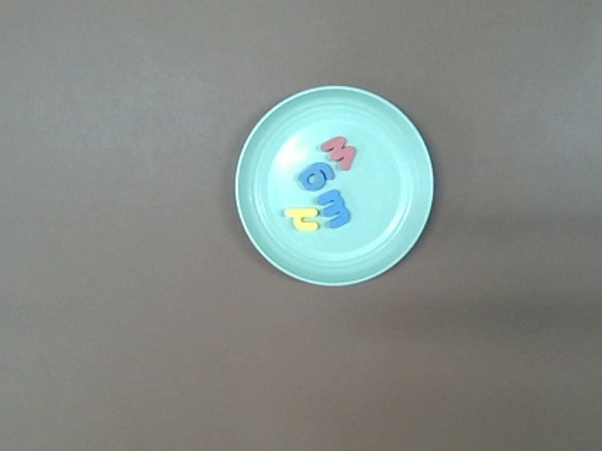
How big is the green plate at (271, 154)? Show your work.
Physical span: about 20.0 cm
Edges: (334, 86), (334, 285)
Apparent span = 285 - 86 = 199 px
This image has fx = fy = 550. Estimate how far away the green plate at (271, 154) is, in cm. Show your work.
Distance from the camera = focal length * physical span / apparent span = 550 * 20.0 / 199 = 55.3 cm
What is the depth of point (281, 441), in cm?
64.1
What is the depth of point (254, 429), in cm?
63.9
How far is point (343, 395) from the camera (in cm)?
62.5
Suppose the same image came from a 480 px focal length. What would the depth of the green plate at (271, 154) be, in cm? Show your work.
Distance from the camera = focal length * physical span / apparent span = 480 * 20.0 / 199 = 48.2 cm
